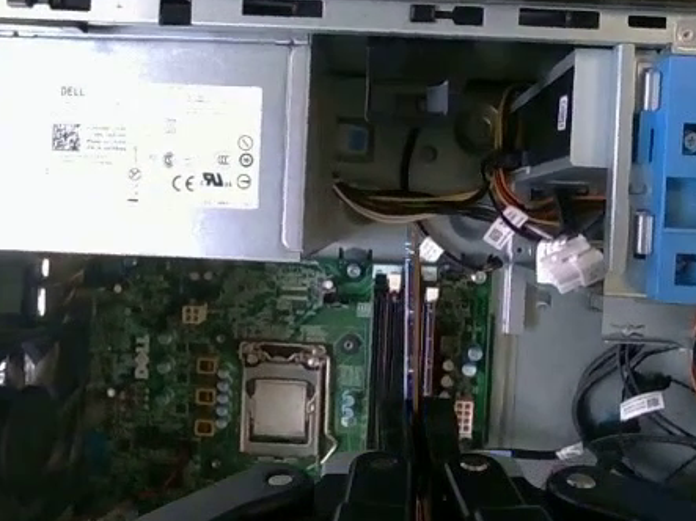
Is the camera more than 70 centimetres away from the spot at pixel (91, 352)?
no
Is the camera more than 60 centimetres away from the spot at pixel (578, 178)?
no
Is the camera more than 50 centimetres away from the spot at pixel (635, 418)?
no
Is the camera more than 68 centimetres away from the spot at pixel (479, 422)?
no
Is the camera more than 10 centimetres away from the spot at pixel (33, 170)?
yes
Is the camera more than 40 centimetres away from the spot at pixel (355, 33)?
no
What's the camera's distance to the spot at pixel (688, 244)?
20.1 centimetres
